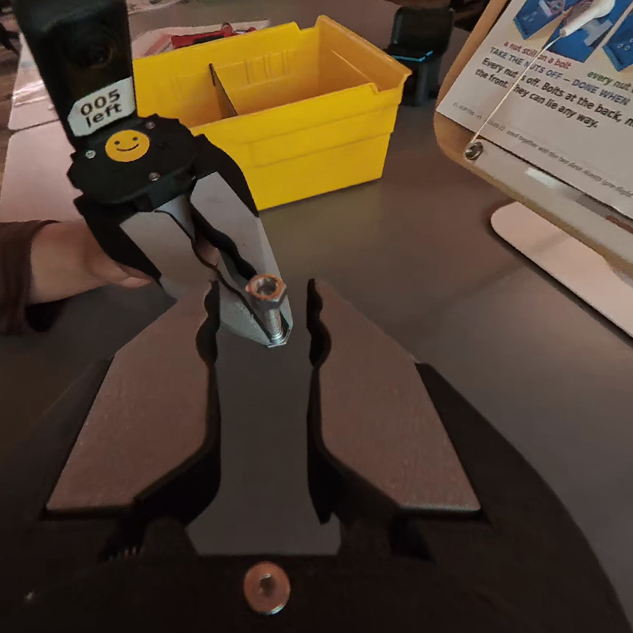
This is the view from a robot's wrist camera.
The distance of the nut at [265, 290] from the bolt at [273, 320] is about 0.6 inches.
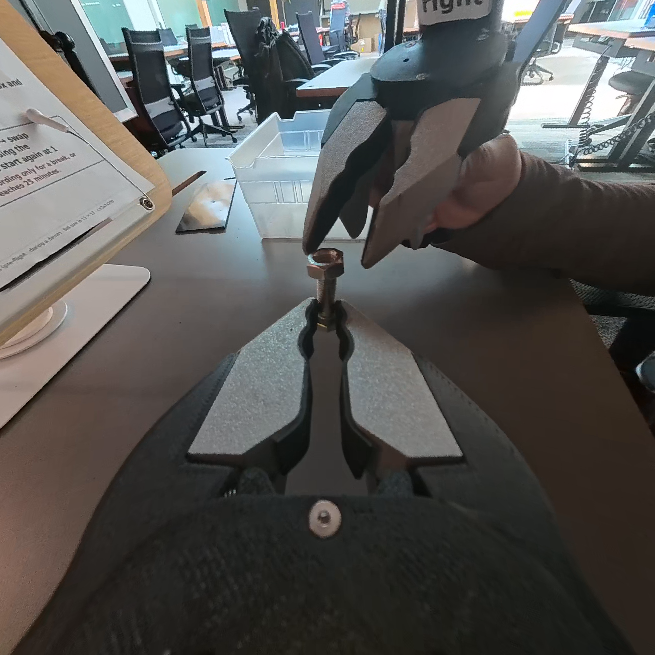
The distance of the steel bolt at [324, 296] from point [568, 15] is about 233.3 inches.
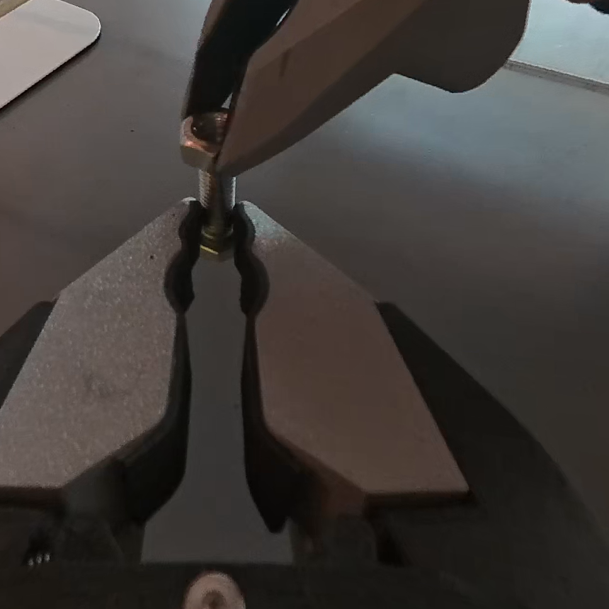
The distance of point [313, 136] from the silver hex nut at [199, 139] is about 6.6 inches.
